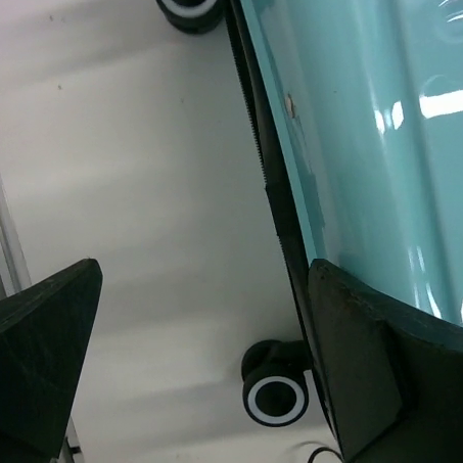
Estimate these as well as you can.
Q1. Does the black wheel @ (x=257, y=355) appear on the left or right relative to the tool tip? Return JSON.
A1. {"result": "right"}

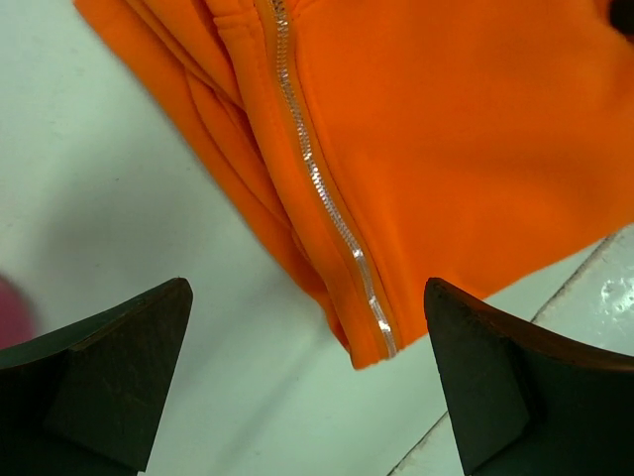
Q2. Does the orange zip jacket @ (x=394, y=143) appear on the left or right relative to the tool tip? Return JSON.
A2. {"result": "right"}

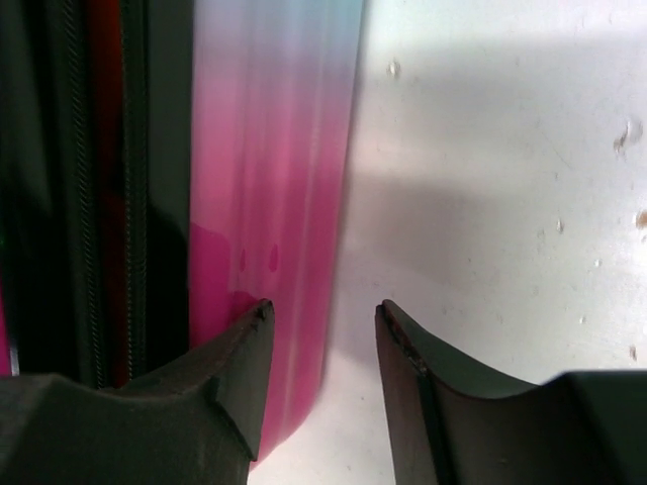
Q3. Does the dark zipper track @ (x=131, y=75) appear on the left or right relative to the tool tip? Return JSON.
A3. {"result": "left"}

